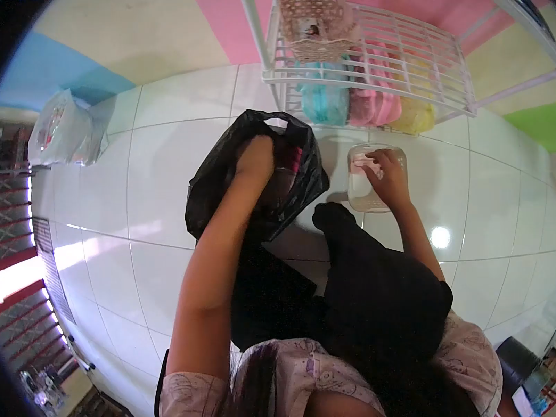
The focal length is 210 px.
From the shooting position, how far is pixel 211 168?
0.304m

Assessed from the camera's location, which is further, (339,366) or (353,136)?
(353,136)

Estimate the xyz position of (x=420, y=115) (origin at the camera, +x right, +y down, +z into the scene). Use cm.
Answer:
(31.8, -22.0, 37.7)

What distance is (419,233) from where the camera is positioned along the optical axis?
1.155 ft

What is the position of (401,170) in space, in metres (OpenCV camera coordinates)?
(0.251, -0.080, 0.382)

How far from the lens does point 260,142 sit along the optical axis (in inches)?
14.51

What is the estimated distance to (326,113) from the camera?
0.424 metres

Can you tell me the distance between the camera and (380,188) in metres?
0.409

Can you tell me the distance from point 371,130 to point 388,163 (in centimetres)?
20.2

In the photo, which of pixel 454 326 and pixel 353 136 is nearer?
pixel 454 326

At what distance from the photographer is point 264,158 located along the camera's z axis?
1.210 feet

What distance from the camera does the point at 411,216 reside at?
1.191 feet

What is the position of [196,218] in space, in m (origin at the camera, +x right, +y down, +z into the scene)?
(-0.128, 0.015, 0.316)

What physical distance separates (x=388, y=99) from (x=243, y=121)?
0.307 meters

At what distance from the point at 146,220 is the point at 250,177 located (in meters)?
0.532

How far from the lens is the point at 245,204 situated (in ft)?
1.086

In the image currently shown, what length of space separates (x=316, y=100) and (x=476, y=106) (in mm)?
342

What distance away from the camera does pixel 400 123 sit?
463 millimetres

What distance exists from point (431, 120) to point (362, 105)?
17.7 cm

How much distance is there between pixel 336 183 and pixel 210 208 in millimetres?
356
